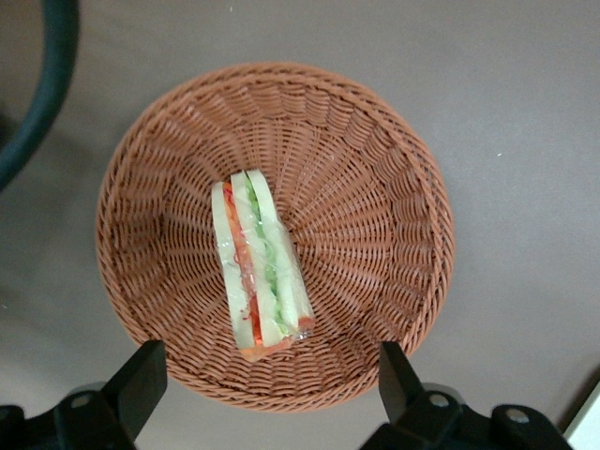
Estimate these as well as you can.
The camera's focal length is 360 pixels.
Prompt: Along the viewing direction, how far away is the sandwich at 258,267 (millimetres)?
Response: 253

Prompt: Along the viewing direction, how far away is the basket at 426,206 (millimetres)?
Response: 282

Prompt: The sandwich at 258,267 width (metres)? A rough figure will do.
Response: 0.05

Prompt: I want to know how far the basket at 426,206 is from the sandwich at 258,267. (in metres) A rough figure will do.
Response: 0.14

